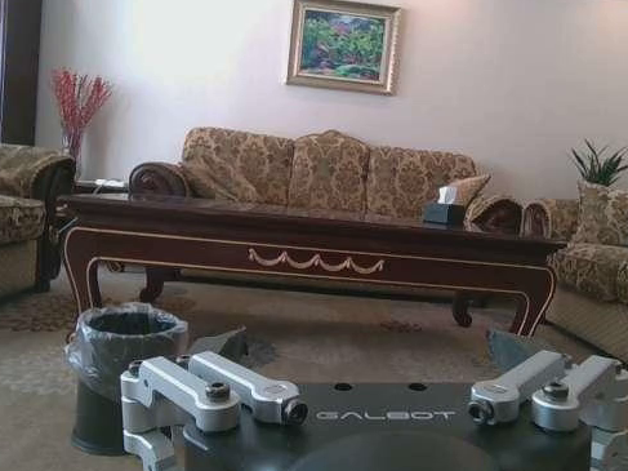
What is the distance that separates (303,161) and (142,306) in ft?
7.612

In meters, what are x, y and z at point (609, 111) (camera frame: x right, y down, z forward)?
(2.286, -0.960, 3.739)

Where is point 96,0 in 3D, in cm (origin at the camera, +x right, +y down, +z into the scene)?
(-157.6, -170.3, 368.2)

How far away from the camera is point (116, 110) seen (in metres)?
3.759

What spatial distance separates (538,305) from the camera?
1.728 metres

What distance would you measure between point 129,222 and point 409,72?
8.841ft

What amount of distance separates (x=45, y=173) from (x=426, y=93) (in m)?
2.612

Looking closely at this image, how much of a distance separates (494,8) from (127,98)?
282.1 cm

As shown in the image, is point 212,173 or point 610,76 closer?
point 212,173

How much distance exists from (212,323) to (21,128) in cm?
239.8

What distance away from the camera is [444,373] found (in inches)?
69.35

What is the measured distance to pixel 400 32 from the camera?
3691 millimetres

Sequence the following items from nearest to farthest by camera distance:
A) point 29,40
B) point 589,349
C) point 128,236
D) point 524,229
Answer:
point 128,236 → point 589,349 → point 524,229 → point 29,40

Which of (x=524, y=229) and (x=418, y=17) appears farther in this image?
(x=418, y=17)

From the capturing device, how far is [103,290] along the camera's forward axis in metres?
2.568

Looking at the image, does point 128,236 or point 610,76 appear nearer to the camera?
point 128,236

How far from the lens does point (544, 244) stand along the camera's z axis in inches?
66.05

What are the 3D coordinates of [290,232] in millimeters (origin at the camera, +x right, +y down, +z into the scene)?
(-76, -10, 1693)

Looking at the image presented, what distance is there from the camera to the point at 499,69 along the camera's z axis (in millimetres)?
3713

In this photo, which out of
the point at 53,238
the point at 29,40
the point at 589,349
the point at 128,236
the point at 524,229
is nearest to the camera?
the point at 128,236

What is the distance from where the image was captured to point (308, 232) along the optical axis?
1.693m

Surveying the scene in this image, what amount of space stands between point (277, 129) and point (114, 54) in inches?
51.29

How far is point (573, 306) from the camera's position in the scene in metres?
2.305
